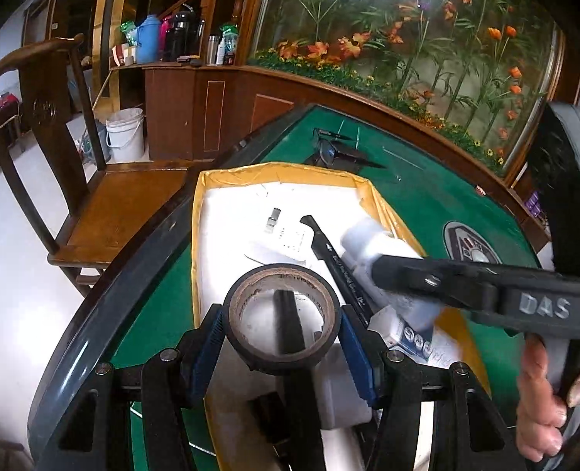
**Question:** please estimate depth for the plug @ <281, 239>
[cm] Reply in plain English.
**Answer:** The camera is separated from the plug @ <281, 239> by 17.8 cm.

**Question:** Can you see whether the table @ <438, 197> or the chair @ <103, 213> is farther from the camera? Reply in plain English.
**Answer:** Of the table @ <438, 197> and the chair @ <103, 213>, the more distant from the viewpoint is the chair.

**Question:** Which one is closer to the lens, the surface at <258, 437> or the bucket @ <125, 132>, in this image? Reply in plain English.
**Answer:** Between the surface at <258, 437> and the bucket @ <125, 132>, the one more in the foreground is the surface at <258, 437>.

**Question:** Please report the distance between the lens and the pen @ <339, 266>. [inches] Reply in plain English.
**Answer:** From the lens, the pen @ <339, 266> is about 7.5 in away.

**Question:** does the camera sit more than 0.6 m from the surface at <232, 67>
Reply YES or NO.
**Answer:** YES

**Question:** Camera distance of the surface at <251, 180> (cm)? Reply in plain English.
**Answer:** Along the camera's viewing axis, the surface at <251, 180> is 21.5 cm out.

